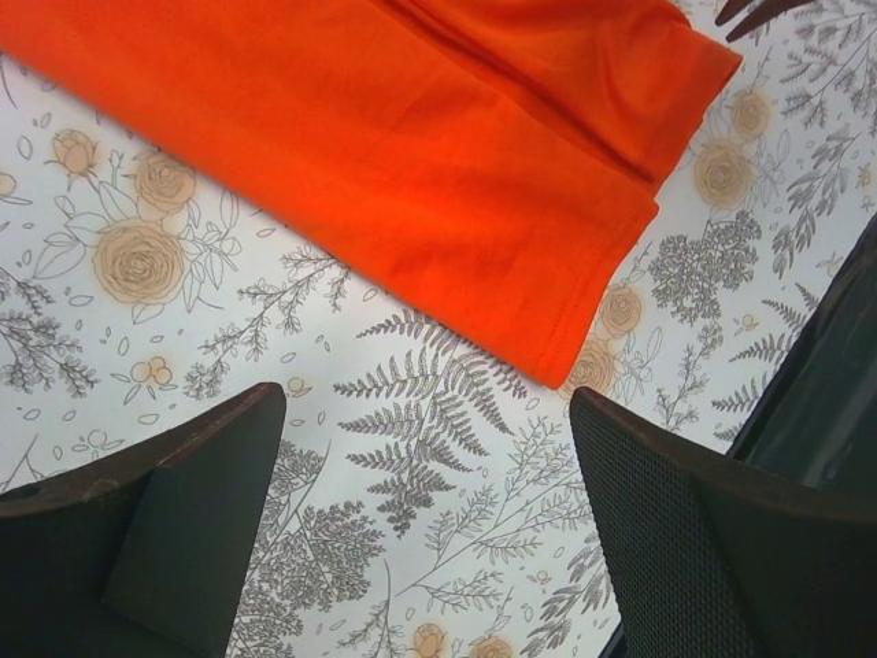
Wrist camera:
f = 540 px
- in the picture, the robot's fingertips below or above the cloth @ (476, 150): below
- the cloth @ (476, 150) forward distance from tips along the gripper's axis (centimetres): 16.5
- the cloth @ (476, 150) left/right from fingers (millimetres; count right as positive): 25
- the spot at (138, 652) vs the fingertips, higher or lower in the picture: lower
